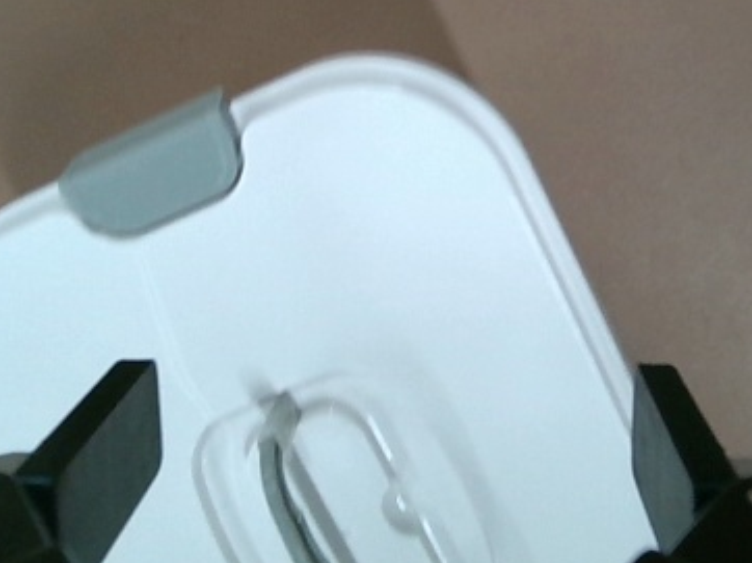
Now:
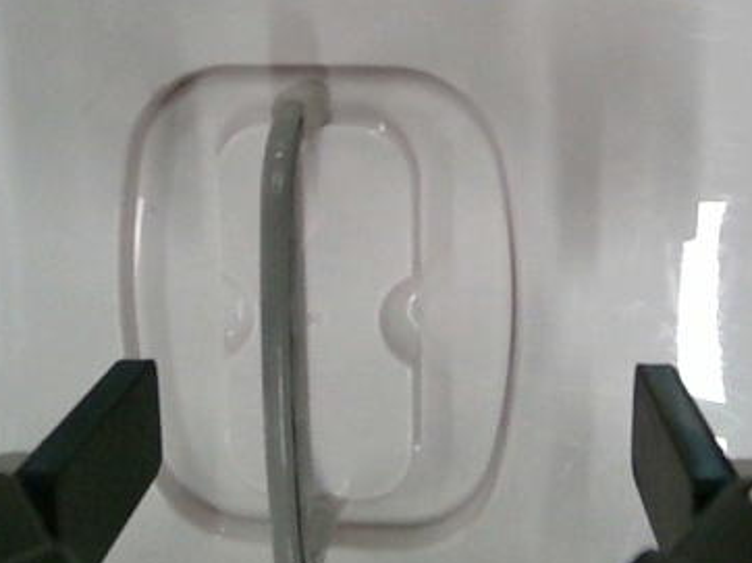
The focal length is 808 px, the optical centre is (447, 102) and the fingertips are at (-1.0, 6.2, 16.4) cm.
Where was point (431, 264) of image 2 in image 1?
[401, 470]
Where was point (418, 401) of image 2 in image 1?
[433, 552]
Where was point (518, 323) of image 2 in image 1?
[469, 483]
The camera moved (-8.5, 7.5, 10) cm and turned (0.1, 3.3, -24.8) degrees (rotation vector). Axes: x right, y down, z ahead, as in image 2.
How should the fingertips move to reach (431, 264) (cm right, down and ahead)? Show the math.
In image 1: (401, 470)
Lens distortion: small
Without the rotation = (401, 470) rotated by (-0.1, -3.3, 24.8) degrees = (203, 412)
Shift in x = 203 − 431 = -228 px
Pixels from centre = 203 − 447 = -244 px
Depth = (focal length × move right − pixels from centre × move ahead) ÷ shift = (808 × (-8.5) − (-244) × 10) ÷ (-228) = (-6868 − (-2440)) ÷ (-228) = -4428 ÷ (-228) = 19.4 cm
Right of the camera = (x − centre x) × depth ÷ focal length = (431 − 447) × 19.4 ÷ 808 = -0.4 cm
Down from the camera = (y − centre y) × depth ÷ focal length = (264 − 102) × 19.4 ÷ 808 = 3.9 cm
Offset = (right, down, depth) − fingertips = (-0.4, 3.9, 19.4) − (-1.0, 6.2, 16.4) = (0.6, -2.3, 3.0) cm
Between the fingers? no
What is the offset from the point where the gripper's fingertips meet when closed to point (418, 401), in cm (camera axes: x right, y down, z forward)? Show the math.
In image 1: (433, 552)
Lens distortion: small
Without the rotation = (433, 552) rotated by (-0.1, -3.3, 24.8) degrees = (198, 500)
Shift in x = 198 − 418 = -220 px
Pixels from centre = 198 − 447 = -249 px
Depth = (focal length × move right − pixels from centre × move ahead) ÷ shift = (808 × (-8.5) − (-249) × 10) ÷ (-220) = (-6868 − (-2490)) ÷ (-220) = -4378 ÷ (-220) = 19.9 cm
Right of the camera = (x − centre x) × depth ÷ focal length = (418 − 447) × 19.9 ÷ 808 = -0.7 cm
Down from the camera = (y − centre y) × depth ÷ focal length = (401 − 102) × 19.9 ÷ 808 = 7.4 cm
Offset = (right, down, depth) − fingertips = (-0.7, 7.4, 19.9) − (-1.0, 6.2, 16.4) = (0.3, 1.2, 3.5) cm
Between the fingers? no
